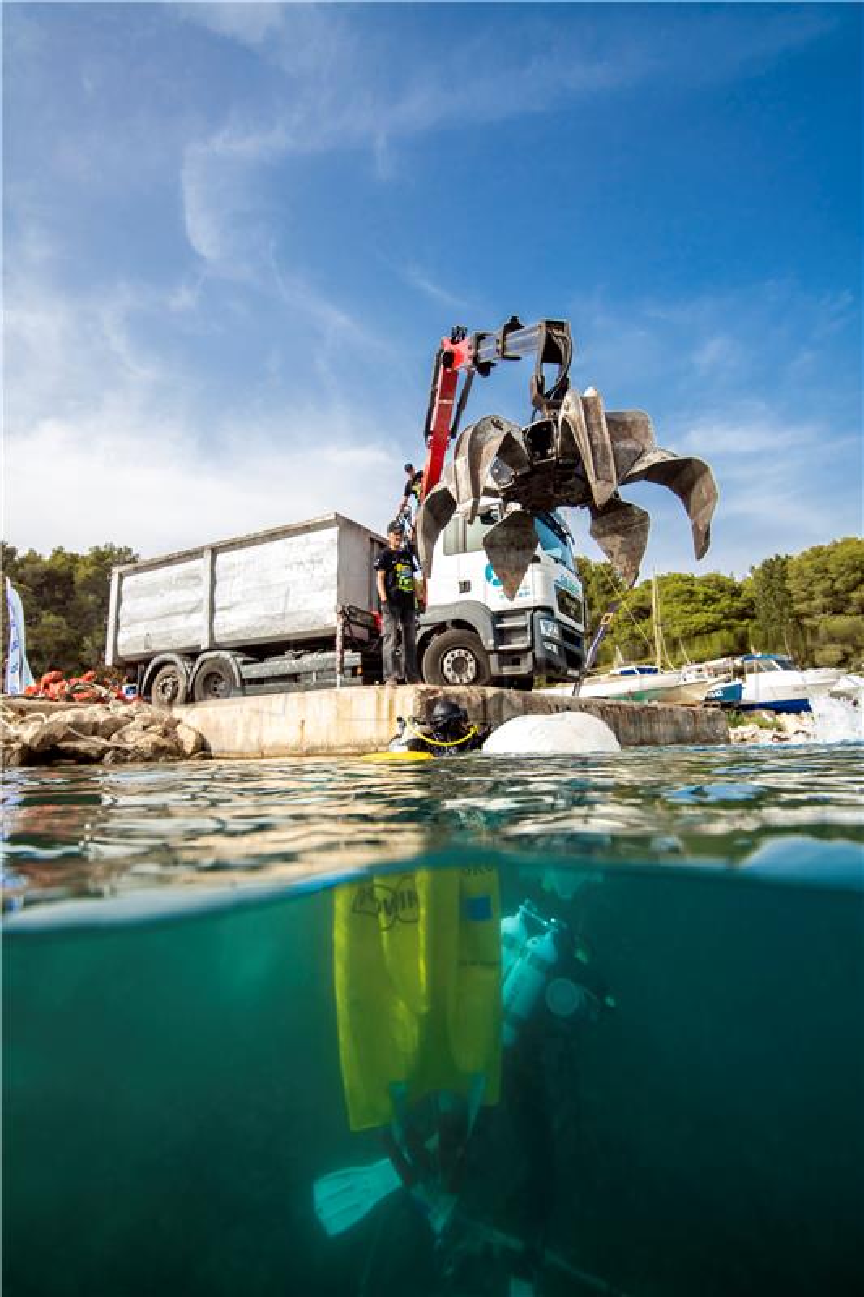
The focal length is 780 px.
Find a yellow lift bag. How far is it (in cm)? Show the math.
Position in the image: (419, 989)
Edges: (393, 1119), (428, 869)
Apparent size = √((428 − 393)² + (1119 − 869)²) = 252 px
Actual size ≈ 78.1 cm
Distance from the camera = focal length × actual size ÷ apparent size = 780 × 78.1 ÷ 252 = 241.7 cm
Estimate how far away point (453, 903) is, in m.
2.481
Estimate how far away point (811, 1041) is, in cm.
259.0
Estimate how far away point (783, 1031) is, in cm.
262.0
